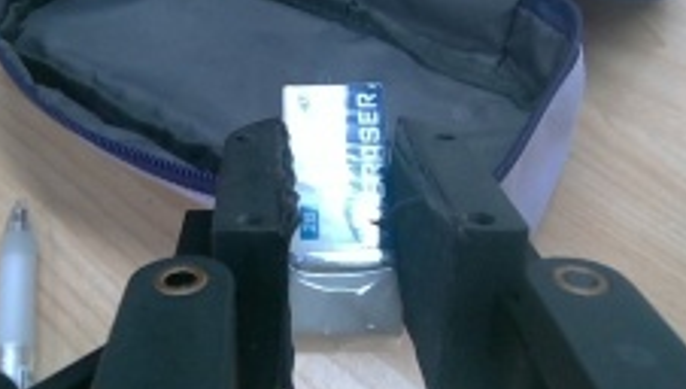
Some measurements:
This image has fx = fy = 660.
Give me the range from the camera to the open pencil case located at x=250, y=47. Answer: Its depth is about 25.4 cm.
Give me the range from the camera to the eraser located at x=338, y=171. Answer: Its depth is about 9.5 cm.
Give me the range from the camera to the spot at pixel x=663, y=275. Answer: Its depth is about 20.3 cm.
